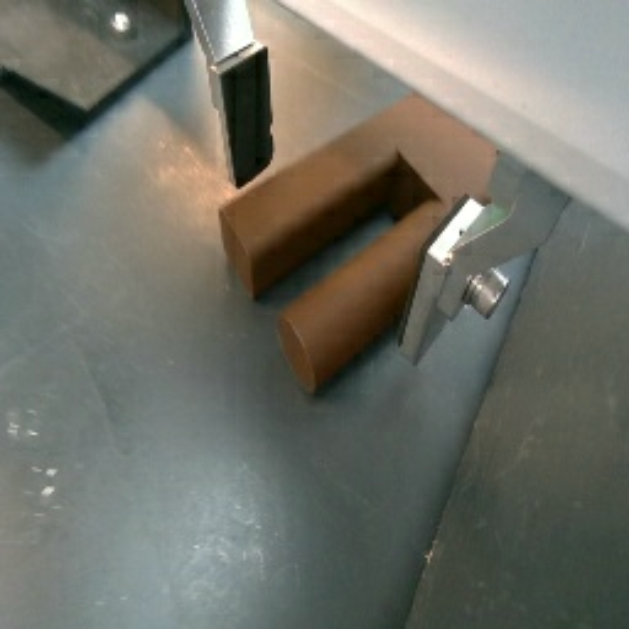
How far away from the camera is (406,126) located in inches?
6.75

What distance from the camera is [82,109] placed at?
0.19m

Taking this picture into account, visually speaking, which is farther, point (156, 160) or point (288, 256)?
point (156, 160)

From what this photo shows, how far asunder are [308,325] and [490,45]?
0.08m

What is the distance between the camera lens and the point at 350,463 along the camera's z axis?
0.13m

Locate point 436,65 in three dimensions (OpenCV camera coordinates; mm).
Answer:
(24, -35, 72)

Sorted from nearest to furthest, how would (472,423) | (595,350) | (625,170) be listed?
(625,170) → (595,350) → (472,423)

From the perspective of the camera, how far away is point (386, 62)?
0.259 feet

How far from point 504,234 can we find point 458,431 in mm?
68

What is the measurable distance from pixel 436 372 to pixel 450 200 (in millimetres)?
51

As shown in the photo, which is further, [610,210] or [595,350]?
[595,350]

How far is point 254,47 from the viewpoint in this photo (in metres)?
0.14

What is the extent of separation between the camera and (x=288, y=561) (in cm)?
12.0

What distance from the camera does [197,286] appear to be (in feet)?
0.52

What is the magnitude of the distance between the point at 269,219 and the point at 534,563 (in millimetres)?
113

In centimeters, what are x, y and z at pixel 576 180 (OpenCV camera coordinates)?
(4.4, -1.6, 6.2)

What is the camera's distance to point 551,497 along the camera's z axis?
4.03 inches

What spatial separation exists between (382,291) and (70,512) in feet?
0.38

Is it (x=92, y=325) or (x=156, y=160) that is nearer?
(x=92, y=325)

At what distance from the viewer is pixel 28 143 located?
0.18 metres

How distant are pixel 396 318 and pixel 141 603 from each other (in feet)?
0.38

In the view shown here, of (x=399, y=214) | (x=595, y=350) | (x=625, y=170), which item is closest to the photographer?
(x=625, y=170)

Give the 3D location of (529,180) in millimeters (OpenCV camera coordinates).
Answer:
(49, -22, 83)
